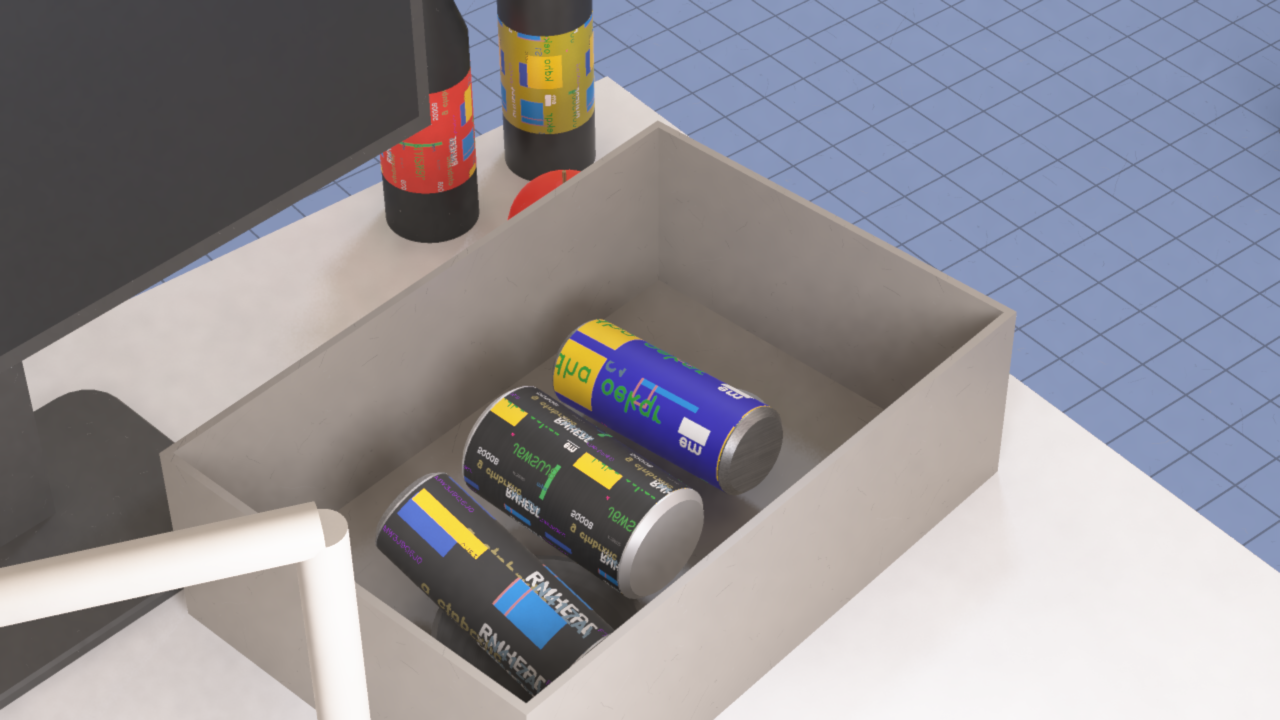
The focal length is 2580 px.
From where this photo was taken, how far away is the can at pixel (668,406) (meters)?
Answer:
1.42 m
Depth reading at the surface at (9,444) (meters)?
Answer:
1.39 m
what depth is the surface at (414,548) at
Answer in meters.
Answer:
1.32 m
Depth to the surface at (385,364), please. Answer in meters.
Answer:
1.42 m
